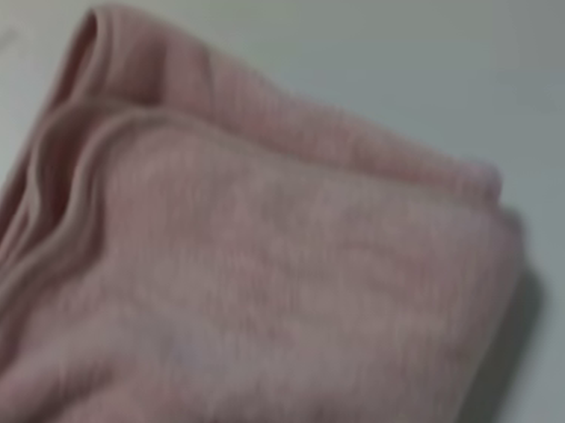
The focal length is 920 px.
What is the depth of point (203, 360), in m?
0.317
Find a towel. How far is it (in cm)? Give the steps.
Pixel: (224, 311)
Edge pixels: (4, 190), (458, 411)
Size in pixels = sqrt((458 - 4)^2 + (411 - 190)^2) = 505 px
Real size ≈ 18.7 cm
Depth = focal length * real size / size in pixels = 920 * 18.7 / 505 = 34.1 cm
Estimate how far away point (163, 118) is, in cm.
36.3
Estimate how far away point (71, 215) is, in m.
0.332
